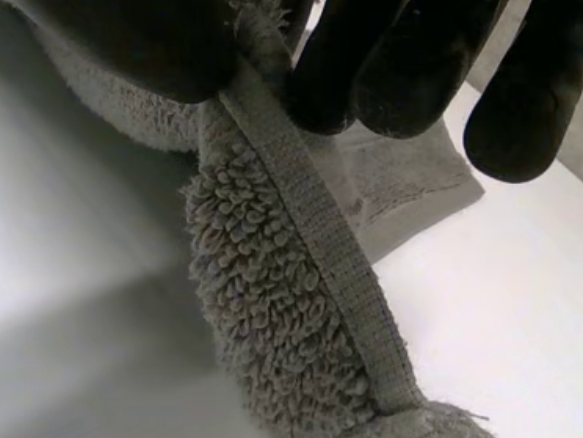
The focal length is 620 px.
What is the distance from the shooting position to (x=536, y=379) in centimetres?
30.4

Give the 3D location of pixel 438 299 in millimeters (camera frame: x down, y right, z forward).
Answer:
(41, 75, 316)

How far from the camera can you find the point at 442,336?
0.960ft

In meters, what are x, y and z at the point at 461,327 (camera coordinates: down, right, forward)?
(0.054, 0.085, 0.308)

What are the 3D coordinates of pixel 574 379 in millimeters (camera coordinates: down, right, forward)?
(84, 149, 321)

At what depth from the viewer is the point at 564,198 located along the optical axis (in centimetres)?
56.1

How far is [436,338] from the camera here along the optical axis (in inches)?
11.43

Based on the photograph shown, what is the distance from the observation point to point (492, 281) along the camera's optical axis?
359 millimetres

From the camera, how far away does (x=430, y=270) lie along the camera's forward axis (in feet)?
1.094

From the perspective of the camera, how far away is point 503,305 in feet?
1.133

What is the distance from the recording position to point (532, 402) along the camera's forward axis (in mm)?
287

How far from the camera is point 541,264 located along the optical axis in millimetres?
416
